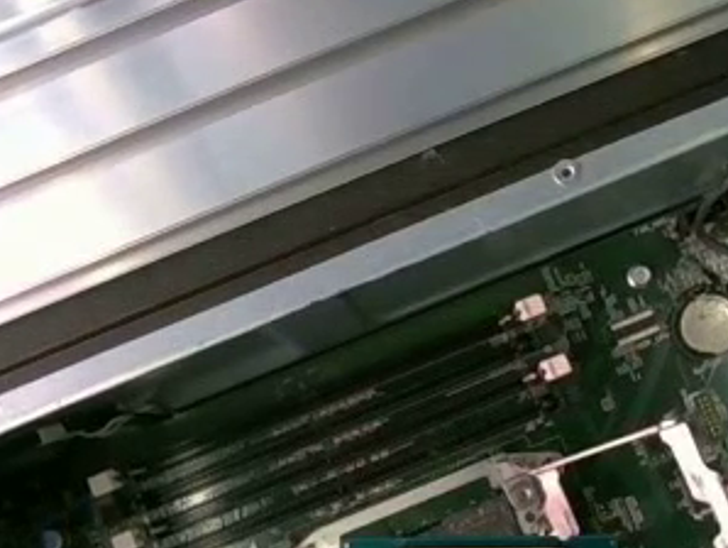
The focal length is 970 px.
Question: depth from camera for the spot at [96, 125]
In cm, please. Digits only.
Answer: 34.3

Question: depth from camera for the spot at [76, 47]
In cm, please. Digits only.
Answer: 34.8

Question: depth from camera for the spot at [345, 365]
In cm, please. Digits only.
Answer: 32.4

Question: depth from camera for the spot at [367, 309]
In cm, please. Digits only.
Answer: 28.6

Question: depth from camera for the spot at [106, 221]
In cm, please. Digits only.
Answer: 33.9

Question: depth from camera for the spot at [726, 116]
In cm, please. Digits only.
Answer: 17.6

